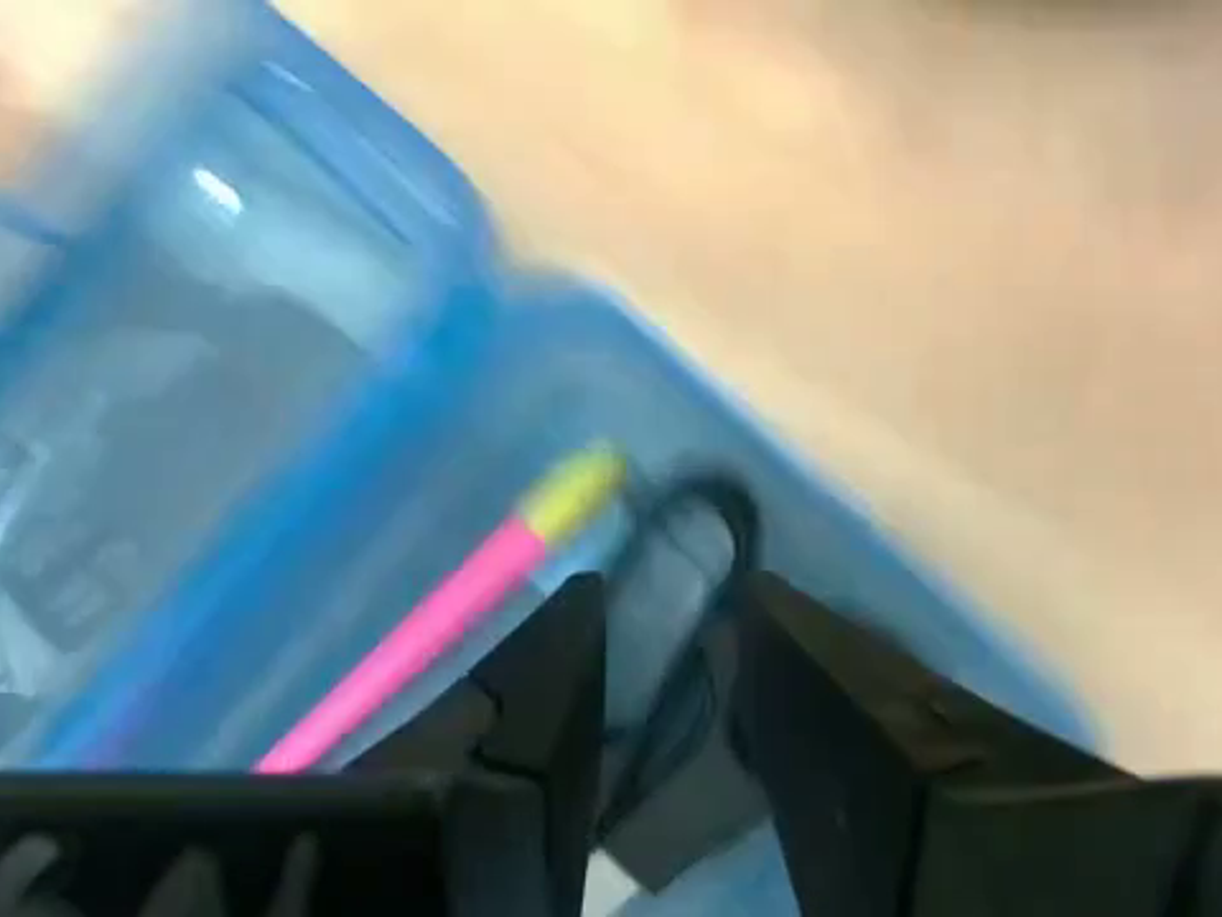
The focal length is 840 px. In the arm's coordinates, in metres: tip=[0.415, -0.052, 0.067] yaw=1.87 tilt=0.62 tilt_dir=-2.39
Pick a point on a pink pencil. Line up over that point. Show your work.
Pink pencil: pixel (428, 635)
Going straight down, the gripper lands at: (738, 613)
Gap right in the image ≈ -0.068 m
Gap up in the image ≈ -0.005 m
Image right, in the arm's axes = (cos(yaw), sin(yaw)) = (cos(1.87), sin(1.87)) = (-0.295, 0.956)
Image up, in the arm's axes = (-sin(yaw), cos(yaw)) = (-0.956, -0.295)
Move = gap right × image right + gap up × image up = -0.068 × (-0.295, 0.956) + (-0.005) × (-0.956, -0.295) = (0.025, -0.064) m
Goal = tip + move = (0.415, -0.052) + (0.025, -0.064) = (0.440, -0.116) m
Distance to move = √(0.025² + (-0.064)²) = 0.069 m
Lined up to begin with (within 0.02 m)? 0.069 ≥ 0.02, so no
